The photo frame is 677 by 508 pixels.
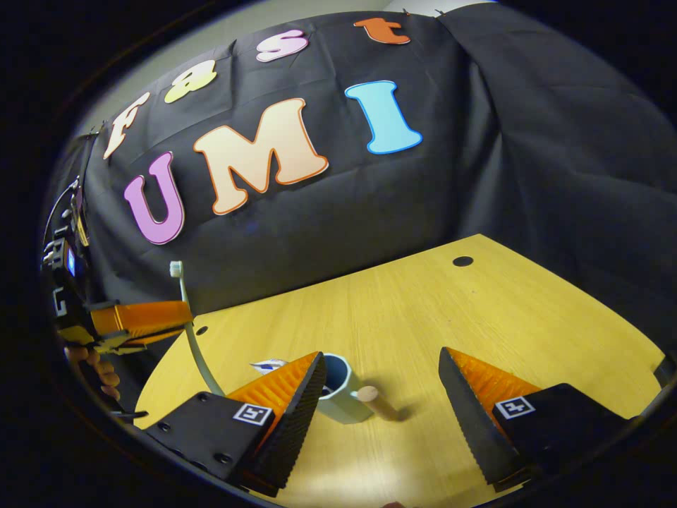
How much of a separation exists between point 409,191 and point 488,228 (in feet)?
1.079

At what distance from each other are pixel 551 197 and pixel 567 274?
0.309 meters

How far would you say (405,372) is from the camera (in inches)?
10.35

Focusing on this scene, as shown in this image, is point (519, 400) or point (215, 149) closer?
point (519, 400)

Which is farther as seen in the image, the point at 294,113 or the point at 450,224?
the point at 450,224

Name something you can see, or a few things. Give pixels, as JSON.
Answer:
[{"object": "toothpaste tube", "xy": [268, 364]}, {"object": "grey-blue cup", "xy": [341, 398]}, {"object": "wooden handle", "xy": [379, 403]}]

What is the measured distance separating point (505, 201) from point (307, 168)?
66.1cm

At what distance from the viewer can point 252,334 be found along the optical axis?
495 mm

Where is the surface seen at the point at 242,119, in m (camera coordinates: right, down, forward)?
(-0.301, -0.437, 0.509)

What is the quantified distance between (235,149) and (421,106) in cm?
55.9

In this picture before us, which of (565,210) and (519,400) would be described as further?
(565,210)

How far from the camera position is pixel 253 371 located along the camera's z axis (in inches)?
14.35

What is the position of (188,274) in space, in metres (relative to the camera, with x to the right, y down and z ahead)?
(-0.512, 0.070, 0.642)

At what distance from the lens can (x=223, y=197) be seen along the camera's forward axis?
1.869 feet

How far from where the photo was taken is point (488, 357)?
222 millimetres

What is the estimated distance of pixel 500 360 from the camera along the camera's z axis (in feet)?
0.682

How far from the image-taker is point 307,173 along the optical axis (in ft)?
1.901

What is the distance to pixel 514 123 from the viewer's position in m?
0.452
